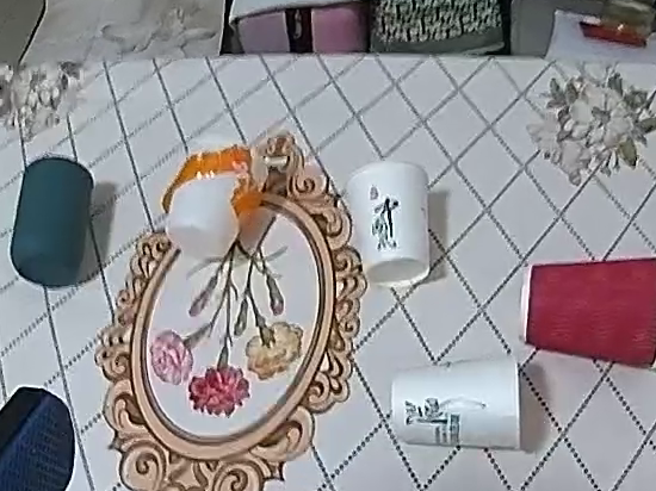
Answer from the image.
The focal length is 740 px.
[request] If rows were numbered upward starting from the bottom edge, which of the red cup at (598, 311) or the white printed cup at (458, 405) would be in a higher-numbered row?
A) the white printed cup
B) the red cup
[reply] B
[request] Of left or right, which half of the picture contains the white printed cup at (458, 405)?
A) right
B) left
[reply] A
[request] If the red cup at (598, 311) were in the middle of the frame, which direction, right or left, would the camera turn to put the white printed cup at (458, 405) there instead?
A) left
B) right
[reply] A
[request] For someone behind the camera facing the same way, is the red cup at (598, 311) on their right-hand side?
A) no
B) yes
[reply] B
